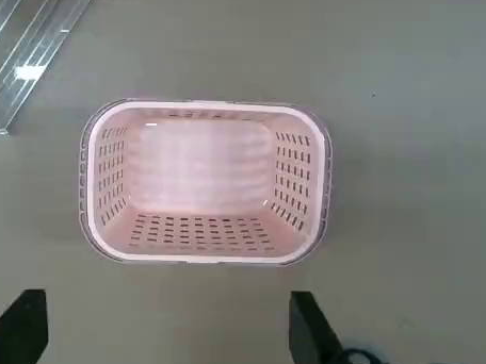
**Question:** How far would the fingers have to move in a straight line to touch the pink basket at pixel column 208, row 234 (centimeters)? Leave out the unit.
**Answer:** 44.3

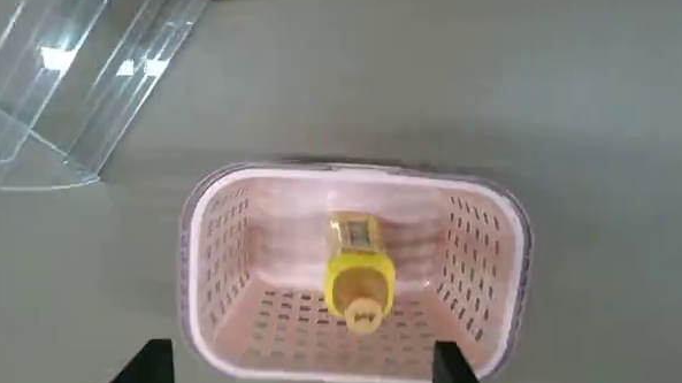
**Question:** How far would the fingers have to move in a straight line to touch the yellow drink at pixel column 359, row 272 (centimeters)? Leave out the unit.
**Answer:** 22.1

